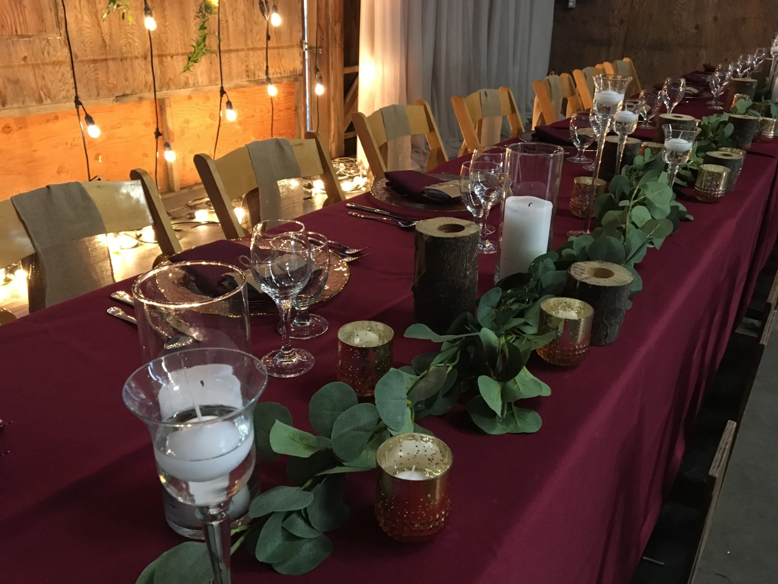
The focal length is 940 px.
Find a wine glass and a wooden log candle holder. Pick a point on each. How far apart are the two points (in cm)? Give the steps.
Wine glass: pixel (283, 284), depth ≈ 115.7 cm
Wooden log candle holder: pixel (444, 270), depth ≈ 117.2 cm
Difference across the image ≈ 20.0 cm
Depth difference = 117.2 − 115.7 = 1.5 cm
Straight-line distance = √(difference across the image² + depth difference²) = √(20.0² + 1.5²) = 20.1 cm
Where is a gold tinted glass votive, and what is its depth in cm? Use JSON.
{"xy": [412, 486], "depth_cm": 87.3}
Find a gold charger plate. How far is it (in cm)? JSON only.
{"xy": [327, 294], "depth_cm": 134.3}
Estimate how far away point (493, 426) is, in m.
1.04
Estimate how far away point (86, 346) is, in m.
1.21
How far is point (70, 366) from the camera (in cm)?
117.0
